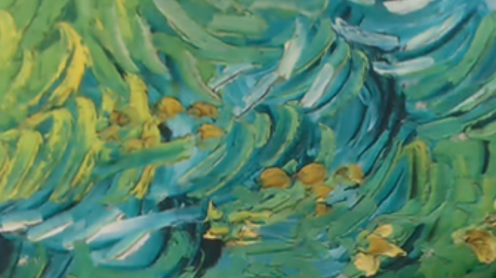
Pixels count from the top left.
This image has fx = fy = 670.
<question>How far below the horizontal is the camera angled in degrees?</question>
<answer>87</answer>
